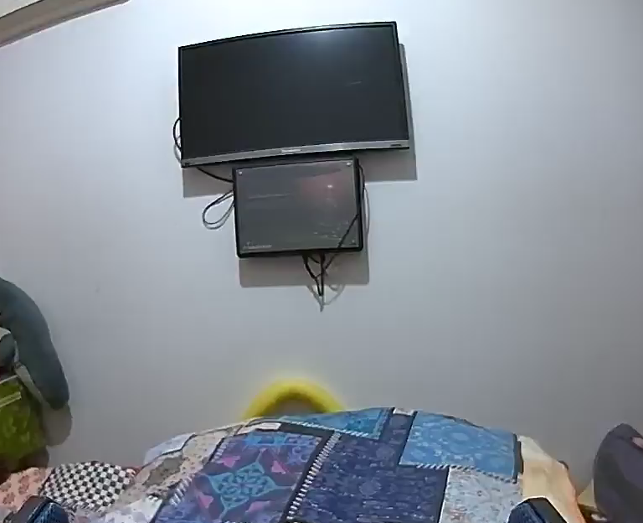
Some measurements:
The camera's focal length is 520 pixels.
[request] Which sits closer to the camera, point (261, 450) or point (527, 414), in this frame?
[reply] Closer: point (261, 450)
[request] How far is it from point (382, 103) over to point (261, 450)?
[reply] Somewhere around 115 cm.
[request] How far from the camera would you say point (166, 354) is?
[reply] It's about 171 cm away.
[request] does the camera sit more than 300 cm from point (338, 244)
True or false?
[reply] False
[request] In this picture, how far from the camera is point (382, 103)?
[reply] Maybe 157 cm.
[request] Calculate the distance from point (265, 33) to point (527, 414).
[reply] They're about 153 cm apart.
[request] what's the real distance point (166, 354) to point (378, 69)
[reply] approx 118 cm
